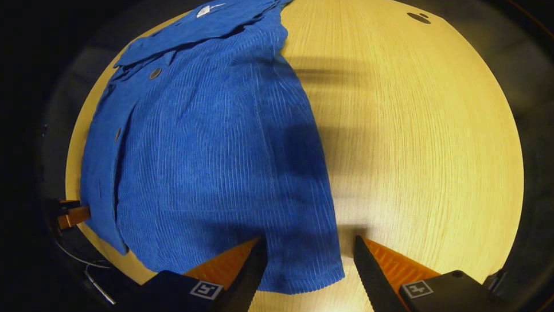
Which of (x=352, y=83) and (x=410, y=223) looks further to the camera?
(x=352, y=83)

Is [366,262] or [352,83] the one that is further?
[352,83]

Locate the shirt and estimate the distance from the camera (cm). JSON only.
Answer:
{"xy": [209, 158], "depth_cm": 14.6}

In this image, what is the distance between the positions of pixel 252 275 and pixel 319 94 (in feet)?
0.56

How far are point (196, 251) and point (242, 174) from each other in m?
0.09

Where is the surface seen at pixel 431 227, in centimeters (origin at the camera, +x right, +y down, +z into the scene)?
(13.1, 6.8, 10.5)

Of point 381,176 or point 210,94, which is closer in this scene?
point 381,176

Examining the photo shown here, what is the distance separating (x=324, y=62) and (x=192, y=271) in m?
0.23

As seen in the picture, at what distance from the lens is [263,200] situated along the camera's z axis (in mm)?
132

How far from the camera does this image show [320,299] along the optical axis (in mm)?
110

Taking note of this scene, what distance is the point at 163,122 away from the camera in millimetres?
160

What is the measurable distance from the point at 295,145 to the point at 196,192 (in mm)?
92

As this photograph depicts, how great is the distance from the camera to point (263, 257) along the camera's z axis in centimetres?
11.9

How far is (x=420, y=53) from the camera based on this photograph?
0.15m

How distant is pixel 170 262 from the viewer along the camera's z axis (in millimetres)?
132

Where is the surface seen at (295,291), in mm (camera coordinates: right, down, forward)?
(9, 130, 116)

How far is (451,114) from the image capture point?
0.410 feet

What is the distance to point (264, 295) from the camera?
12.1 centimetres
